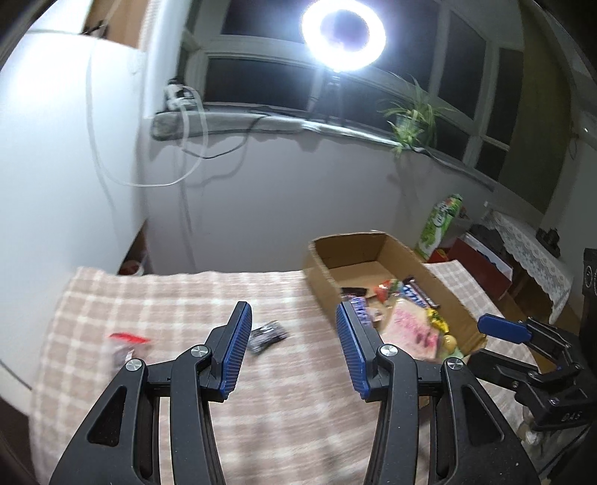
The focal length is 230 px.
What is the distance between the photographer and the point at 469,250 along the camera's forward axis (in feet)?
2.256

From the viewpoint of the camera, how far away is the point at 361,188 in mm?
727

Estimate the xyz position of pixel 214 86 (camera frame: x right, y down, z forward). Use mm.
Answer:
(-454, -916, 1009)

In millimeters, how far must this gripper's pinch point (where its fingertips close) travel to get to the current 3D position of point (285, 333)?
143

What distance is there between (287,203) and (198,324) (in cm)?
52.2

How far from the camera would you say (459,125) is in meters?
1.354

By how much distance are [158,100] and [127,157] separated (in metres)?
0.254

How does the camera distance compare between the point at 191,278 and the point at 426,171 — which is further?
the point at 426,171

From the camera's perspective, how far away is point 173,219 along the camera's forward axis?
0.647m

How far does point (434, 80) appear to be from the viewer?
112.4 centimetres

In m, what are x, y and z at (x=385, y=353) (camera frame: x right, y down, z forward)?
(0.033, 0.038, 0.073)

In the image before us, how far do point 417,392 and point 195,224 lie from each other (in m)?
0.723

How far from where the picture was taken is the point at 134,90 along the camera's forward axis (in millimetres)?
357

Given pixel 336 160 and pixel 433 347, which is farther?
pixel 336 160

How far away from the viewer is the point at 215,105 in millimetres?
1075

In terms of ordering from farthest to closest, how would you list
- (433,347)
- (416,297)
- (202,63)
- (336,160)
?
(202,63) > (336,160) > (416,297) > (433,347)

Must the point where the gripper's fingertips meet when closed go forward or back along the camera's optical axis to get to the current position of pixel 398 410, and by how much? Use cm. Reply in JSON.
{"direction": "back", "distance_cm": 8.3}

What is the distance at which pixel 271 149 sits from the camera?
1.953 ft

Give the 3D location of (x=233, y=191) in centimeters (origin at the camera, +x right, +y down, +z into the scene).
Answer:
(-17.8, -16.6, 64.4)

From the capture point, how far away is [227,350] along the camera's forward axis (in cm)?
7.9

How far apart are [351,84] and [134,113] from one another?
1.244 m

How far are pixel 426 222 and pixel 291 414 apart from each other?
96.6 centimetres

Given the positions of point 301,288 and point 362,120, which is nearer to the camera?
point 301,288

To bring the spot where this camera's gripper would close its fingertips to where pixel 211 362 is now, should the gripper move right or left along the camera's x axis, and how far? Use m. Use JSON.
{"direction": "left", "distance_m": 0.031}

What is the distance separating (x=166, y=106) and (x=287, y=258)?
2.313 feet

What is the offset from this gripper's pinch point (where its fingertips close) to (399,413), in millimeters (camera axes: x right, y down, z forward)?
(29, 11, -84)

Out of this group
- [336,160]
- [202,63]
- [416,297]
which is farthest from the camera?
[202,63]
